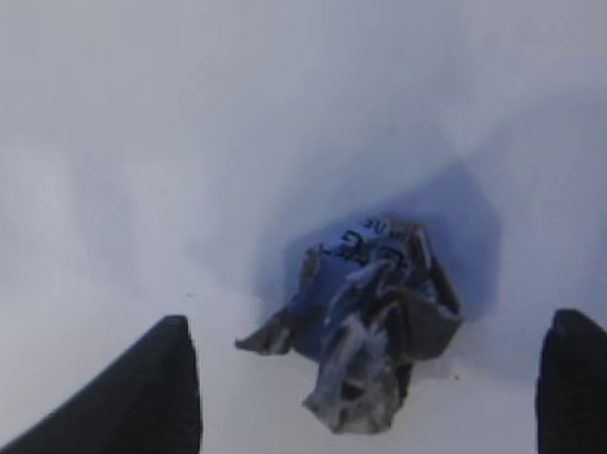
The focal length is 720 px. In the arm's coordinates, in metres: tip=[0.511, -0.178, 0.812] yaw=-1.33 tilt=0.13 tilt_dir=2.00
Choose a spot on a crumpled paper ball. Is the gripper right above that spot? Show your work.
Crumpled paper ball: at (365, 321)
Going straight down, the gripper lands at: (363, 333)
Error right in the picture: about 0.001 m
Error up in the picture: about 0.007 m
Picture right, in the arm's axes = (cos(yaw), sin(yaw)) = (cos(-1.33), sin(-1.33)) = (0.238, -0.971)
Picture up, in the arm's axes = (-sin(yaw), cos(yaw)) = (0.971, 0.238)
Move = error right * picture right + error up * picture up = 0.001 * (0.238, -0.971) + 0.007 * (0.971, 0.238) = (0.007, 0.001) m
Target = tip + move = (0.511, -0.178) + (0.007, 0.001) = (0.518, -0.177) m
Length of the move = sqrt(0.007^2 + 0.001^2) = 0.007 m
Lined up (within 0.02 m)? 0.007 < 0.02, so yes
